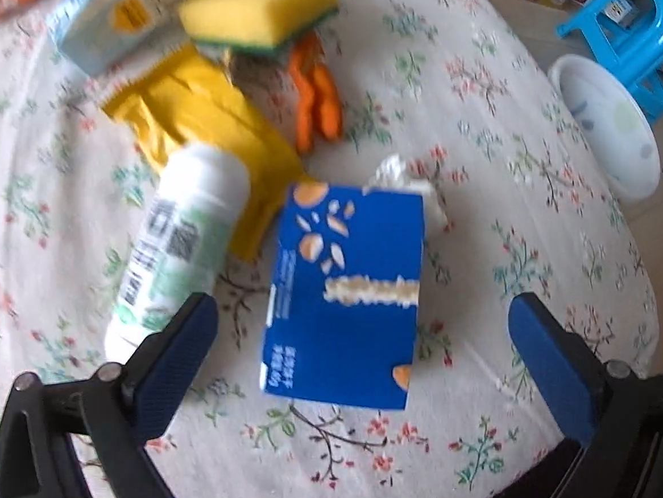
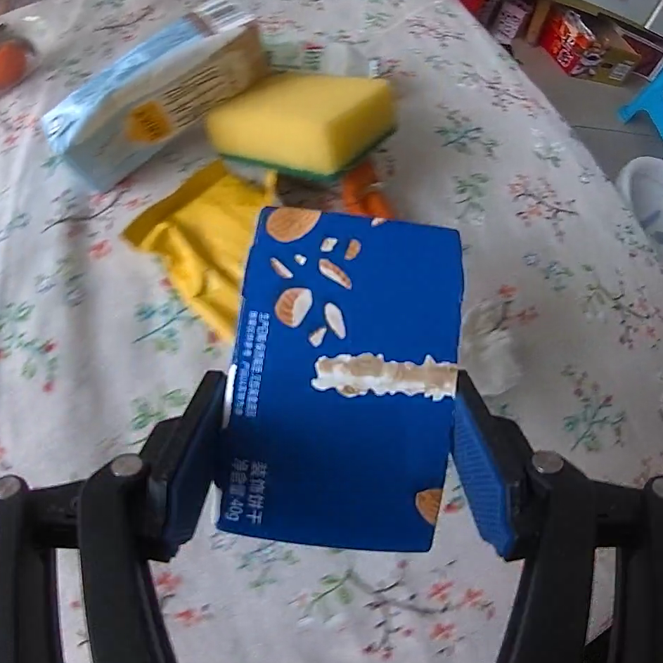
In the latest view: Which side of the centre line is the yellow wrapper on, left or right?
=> left
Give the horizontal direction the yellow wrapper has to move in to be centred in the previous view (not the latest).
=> right
